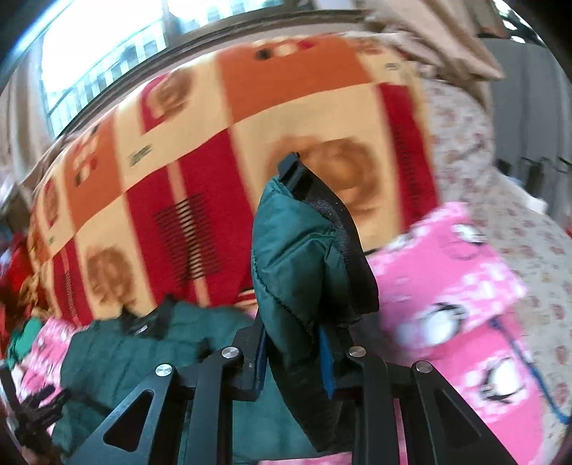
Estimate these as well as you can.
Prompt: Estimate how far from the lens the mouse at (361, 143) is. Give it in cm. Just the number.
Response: Not found.

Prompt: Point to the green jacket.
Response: (297, 258)

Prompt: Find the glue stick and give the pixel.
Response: Not visible.

